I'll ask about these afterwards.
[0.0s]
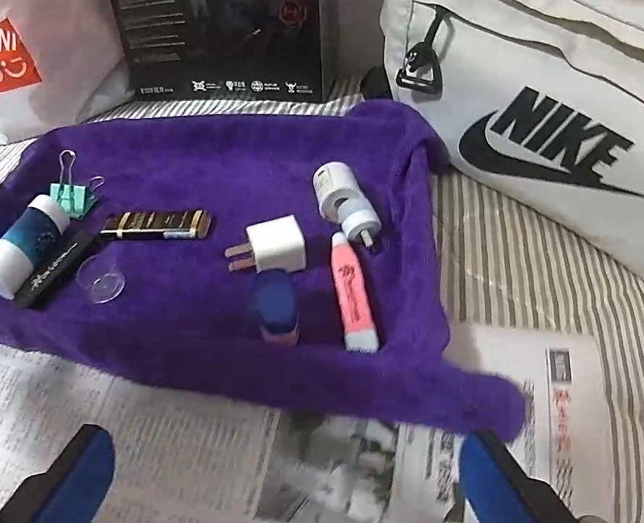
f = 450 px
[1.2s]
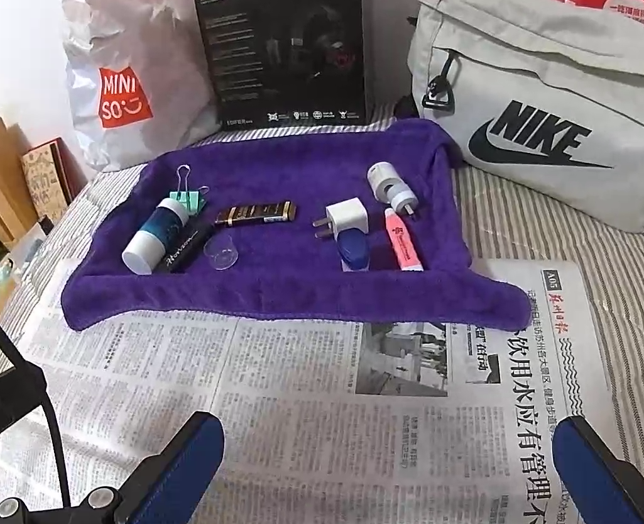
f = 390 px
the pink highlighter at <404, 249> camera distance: 300 millimeters
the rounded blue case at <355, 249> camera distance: 278 millimeters
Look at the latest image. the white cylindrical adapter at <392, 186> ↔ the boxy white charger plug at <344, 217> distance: 61 millimeters
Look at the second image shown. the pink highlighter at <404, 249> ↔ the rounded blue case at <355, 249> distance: 46 millimeters
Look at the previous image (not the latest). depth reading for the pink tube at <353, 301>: 239 millimeters
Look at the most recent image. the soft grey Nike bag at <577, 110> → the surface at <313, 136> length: 272 millimeters
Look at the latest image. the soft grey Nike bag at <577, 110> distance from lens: 277 millimeters
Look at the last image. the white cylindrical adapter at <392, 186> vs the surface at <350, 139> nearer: The white cylindrical adapter at <392, 186>
